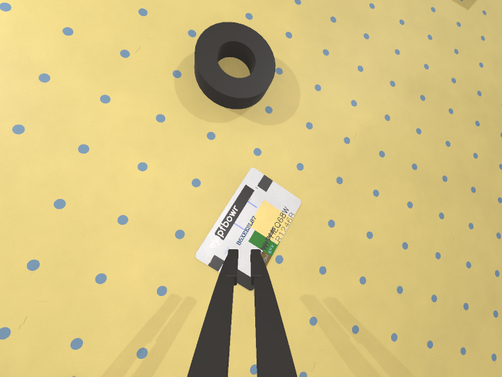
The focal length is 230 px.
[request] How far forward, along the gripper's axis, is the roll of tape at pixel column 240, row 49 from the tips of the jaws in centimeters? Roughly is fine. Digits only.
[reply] 11
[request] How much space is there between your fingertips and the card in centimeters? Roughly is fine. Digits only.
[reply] 5
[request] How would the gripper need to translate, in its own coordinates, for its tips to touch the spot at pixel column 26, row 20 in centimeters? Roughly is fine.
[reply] left by 16 / up by 14 / forward by 9
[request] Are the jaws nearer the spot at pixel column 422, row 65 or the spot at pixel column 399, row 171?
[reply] spot at pixel column 399, row 171
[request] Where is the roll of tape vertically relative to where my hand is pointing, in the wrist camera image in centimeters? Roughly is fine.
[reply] up by 13
